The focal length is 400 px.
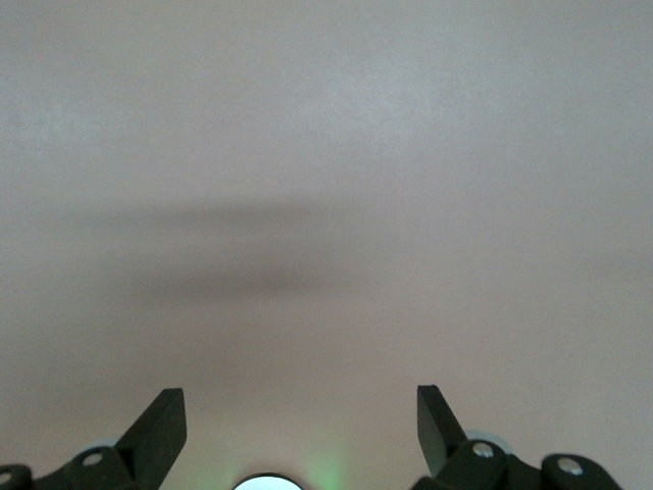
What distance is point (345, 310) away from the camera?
23.18 inches

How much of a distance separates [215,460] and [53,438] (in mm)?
265

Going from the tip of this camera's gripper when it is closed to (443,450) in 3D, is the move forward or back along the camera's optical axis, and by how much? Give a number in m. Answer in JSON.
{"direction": "back", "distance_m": 0.049}

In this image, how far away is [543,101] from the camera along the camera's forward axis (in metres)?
0.517

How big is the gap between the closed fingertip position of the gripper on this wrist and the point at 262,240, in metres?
0.412

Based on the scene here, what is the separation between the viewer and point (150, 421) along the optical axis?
0.404 ft

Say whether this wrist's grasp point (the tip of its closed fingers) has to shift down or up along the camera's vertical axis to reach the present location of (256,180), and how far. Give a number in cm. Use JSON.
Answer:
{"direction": "up", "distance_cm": 15.0}

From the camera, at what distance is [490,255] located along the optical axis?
0.569 meters

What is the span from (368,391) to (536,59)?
1.724 ft

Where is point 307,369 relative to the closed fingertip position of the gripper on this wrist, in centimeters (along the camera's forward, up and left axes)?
(44.8, -13.0, 2.2)

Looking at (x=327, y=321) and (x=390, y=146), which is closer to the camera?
(x=390, y=146)

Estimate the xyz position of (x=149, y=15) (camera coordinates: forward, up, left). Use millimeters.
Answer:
(489, 288, 225)

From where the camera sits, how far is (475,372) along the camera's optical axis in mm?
615

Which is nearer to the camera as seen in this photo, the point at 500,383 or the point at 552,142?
the point at 552,142

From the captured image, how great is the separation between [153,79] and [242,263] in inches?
10.62

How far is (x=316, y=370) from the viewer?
2.009 feet

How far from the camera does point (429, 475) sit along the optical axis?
2.076 ft

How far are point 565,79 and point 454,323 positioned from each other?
364mm

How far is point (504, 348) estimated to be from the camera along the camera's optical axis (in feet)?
1.986

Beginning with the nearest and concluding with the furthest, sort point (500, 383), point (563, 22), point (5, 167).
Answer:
point (563, 22), point (5, 167), point (500, 383)

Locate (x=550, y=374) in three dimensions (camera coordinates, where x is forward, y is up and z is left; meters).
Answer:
(0.617, -0.201, -0.349)

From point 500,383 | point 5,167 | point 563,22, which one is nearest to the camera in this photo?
point 563,22

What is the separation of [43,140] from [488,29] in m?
0.600

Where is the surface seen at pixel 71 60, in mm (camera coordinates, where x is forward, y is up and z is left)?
(501, 238, 329)

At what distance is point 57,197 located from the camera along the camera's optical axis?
0.544m

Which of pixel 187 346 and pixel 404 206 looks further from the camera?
pixel 187 346

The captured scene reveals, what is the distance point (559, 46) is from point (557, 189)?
0.602 feet
